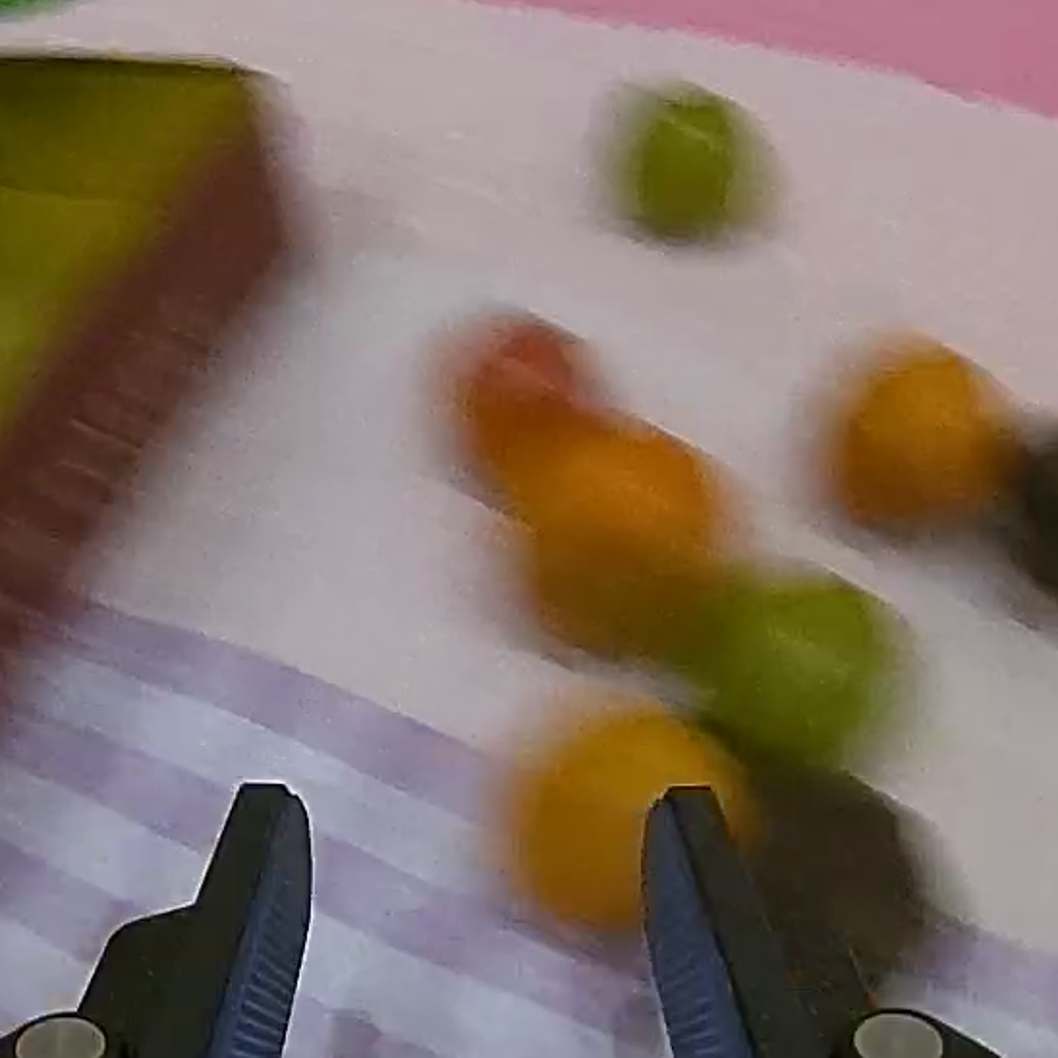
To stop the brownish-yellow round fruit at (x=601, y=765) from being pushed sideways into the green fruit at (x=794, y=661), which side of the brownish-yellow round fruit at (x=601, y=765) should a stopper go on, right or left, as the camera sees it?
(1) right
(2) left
1
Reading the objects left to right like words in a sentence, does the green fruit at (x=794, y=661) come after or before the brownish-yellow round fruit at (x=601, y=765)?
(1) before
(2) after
2
